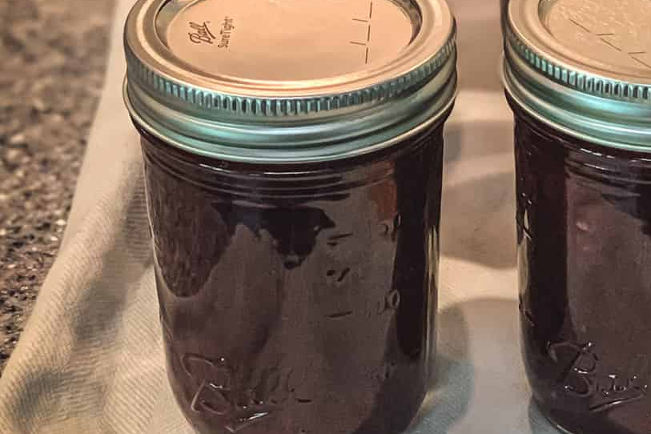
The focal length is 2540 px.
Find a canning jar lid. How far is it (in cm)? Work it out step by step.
Position in the image: (290, 58)
Opposite edges: (129, 65), (453, 50)
Size in pixels = √((453 - 129)² + (65 - 50)²) = 324 px
Real size ≈ 7.3 cm
Distance = focal length × real size / size in pixels = 2540 × 7.3 / 324 = 57.2 cm
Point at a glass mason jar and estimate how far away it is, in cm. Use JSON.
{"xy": [295, 198], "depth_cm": 56.6}
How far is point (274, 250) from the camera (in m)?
0.571
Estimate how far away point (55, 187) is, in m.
0.719
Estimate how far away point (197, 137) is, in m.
0.561
